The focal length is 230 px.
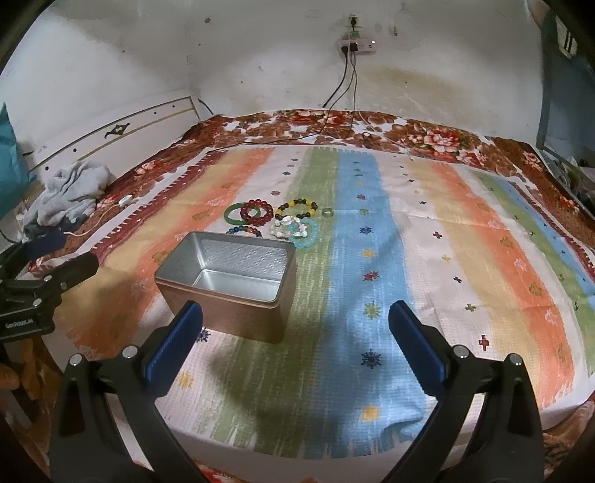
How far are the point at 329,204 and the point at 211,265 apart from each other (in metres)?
0.27

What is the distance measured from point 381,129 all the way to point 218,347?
103.0 cm

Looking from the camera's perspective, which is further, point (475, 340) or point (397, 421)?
point (475, 340)

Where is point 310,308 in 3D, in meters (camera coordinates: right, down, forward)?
(0.016, 0.082, 0.267)

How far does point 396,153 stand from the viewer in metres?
0.74

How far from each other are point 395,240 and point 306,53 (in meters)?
1.09

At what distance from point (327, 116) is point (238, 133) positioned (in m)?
0.45

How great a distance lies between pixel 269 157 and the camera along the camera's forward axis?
27.65 inches

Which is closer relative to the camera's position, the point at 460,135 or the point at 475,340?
the point at 475,340

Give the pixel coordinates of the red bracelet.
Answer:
(257, 213)

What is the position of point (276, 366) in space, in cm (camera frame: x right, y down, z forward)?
(-2.2, 12.8, 20.6)

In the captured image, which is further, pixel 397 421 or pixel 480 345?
pixel 480 345

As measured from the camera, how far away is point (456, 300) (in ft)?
0.81

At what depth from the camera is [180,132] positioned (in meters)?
1.04

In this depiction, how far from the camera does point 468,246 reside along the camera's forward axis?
13.28 inches

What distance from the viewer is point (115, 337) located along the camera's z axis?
0.21 metres

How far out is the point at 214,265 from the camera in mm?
309

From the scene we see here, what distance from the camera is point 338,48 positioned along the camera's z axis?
0.82 metres
